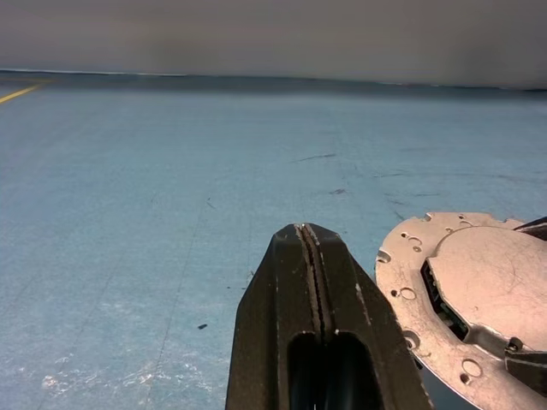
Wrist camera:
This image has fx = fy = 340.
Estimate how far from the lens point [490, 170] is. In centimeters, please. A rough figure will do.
Roughly 31 cm.

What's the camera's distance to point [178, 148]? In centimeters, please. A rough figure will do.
Roughly 34 cm.

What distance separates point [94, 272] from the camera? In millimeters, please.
Roughly 189 mm.

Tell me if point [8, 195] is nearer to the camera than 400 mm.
Yes.

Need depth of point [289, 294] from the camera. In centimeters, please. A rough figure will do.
Roughly 7 cm.

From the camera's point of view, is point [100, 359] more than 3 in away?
Yes.

